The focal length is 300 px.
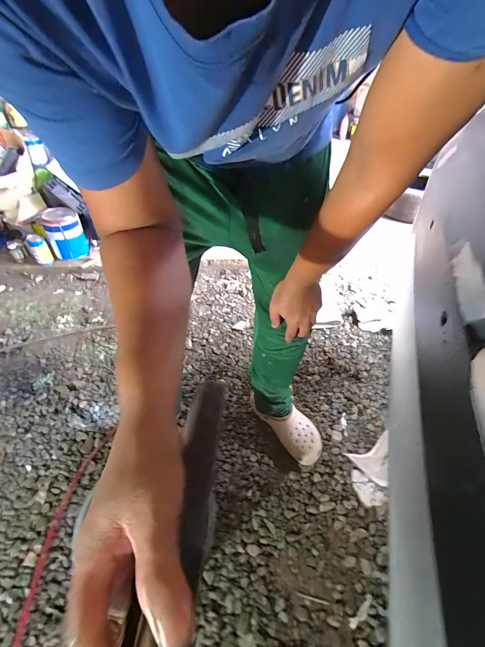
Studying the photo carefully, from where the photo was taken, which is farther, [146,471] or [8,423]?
[8,423]

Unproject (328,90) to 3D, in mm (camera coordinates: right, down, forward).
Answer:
(72, -197, 249)

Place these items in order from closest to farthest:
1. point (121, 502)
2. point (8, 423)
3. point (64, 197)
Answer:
point (121, 502) < point (8, 423) < point (64, 197)

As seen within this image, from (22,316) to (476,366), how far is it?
5.167 feet

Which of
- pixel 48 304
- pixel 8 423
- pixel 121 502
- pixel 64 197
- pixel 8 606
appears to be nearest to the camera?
pixel 121 502

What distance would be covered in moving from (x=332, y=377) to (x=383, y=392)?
18.8 centimetres

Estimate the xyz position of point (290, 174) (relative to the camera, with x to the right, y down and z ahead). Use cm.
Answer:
(8.6, -26.8, 53.0)

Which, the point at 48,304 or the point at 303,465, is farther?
the point at 48,304

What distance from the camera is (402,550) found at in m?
0.30

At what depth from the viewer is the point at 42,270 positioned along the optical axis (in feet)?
4.91

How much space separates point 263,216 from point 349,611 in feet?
2.87

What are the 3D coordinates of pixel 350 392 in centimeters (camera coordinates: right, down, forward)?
(39.7, 25.3, 108.8)

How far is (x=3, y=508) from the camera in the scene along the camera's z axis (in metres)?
0.79

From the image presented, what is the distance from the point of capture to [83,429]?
0.94 m

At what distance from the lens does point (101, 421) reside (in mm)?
966

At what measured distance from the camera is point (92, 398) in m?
1.01

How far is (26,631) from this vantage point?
62.4 centimetres

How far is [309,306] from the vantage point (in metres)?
0.58

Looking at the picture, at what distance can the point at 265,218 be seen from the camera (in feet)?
1.81

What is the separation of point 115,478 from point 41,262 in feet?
5.21

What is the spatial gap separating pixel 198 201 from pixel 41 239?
1.29m

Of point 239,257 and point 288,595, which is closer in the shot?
point 288,595

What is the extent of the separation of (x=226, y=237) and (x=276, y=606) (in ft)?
2.66
